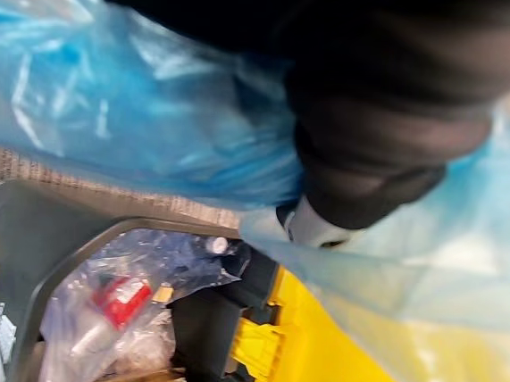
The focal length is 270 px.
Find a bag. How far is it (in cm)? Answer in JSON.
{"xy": [95, 91], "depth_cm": 8.0}
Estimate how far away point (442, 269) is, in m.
0.125
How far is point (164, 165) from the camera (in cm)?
8.7
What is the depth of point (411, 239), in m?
0.119
